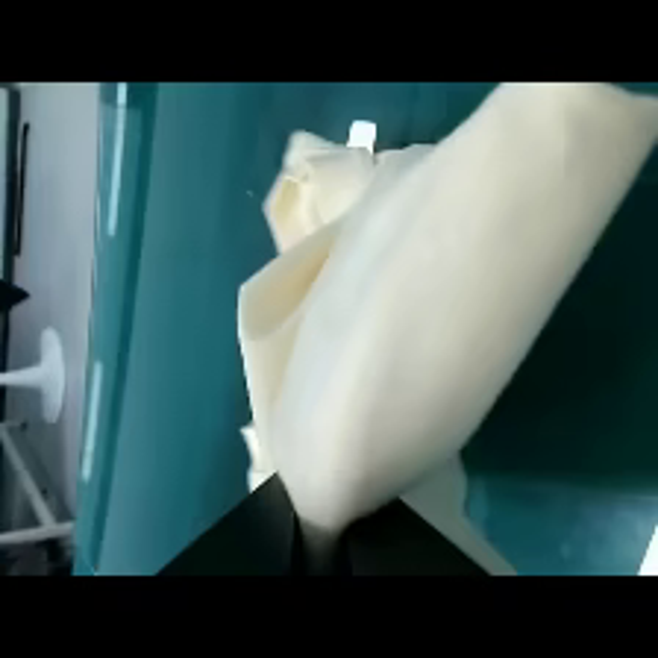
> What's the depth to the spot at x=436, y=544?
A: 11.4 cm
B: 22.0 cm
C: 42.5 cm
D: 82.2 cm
A
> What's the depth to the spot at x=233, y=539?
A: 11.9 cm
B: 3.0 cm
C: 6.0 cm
A
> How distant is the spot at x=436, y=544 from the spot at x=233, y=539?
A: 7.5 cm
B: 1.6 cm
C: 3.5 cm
C
